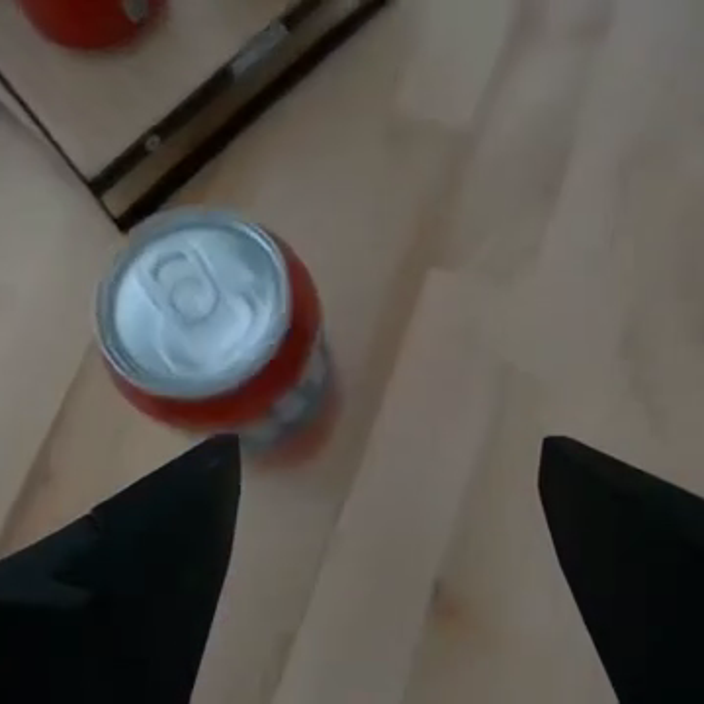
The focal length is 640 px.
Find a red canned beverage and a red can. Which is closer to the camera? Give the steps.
Red canned beverage: at (208, 300), depth ≈ 17.5 cm
Red can: at (108, 32), depth ≈ 27.6 cm
Compare the depths: 17.5 < 27.6
Closer to the camera: red canned beverage
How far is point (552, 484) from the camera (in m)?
0.102
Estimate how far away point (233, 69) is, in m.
0.292
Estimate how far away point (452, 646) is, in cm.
25.4
